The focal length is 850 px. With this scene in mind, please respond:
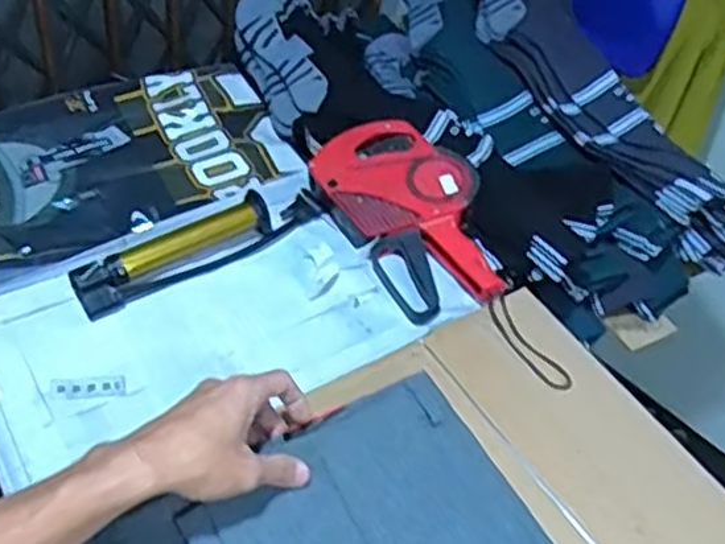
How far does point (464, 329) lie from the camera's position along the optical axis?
774 mm

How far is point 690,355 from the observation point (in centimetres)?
188.7

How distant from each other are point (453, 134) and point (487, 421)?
41.9 centimetres

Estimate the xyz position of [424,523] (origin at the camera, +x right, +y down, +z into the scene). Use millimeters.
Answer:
(45, 183, 618)

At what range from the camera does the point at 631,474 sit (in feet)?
2.296

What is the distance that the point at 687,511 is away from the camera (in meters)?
0.674

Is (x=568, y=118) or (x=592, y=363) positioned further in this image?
(x=568, y=118)

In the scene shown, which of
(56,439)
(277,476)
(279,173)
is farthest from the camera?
(279,173)

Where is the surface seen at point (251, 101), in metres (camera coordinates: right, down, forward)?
(-0.138, -0.212, 1.046)

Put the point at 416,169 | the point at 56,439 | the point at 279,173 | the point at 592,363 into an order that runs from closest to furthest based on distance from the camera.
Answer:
the point at 56,439, the point at 592,363, the point at 416,169, the point at 279,173

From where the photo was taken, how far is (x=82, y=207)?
0.885m

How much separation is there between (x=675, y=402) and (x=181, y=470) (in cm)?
159.1

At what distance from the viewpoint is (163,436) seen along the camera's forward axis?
0.534 m

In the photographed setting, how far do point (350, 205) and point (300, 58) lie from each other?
29.3 cm

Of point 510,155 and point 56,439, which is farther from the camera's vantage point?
point 510,155

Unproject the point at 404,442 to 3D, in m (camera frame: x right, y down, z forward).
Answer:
(0.033, 0.132, 0.657)

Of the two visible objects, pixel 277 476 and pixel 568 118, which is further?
pixel 568 118

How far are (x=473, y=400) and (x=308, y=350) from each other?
0.495 ft

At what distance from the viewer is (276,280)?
80.5 cm

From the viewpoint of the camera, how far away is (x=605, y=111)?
3.615ft

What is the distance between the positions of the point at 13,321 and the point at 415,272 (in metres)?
0.366

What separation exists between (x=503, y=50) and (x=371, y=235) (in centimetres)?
45.6

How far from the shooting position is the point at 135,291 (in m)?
0.762
